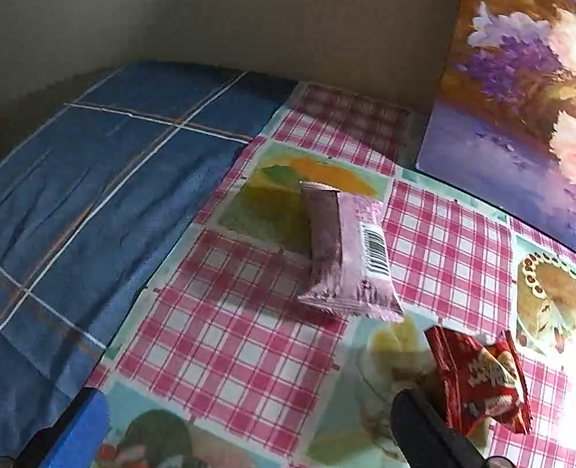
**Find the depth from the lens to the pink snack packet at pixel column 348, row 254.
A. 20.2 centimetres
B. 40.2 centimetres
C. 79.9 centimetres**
A.

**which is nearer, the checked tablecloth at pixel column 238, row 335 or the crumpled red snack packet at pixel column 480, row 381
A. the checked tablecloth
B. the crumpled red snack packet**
B.

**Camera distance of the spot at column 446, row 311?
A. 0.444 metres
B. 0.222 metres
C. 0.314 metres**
B.

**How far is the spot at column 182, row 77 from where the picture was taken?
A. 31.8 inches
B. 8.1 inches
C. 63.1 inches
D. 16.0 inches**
D.

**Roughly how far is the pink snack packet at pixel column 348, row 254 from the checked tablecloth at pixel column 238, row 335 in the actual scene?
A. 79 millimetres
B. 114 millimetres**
A.

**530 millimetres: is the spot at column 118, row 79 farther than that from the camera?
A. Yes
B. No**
B.

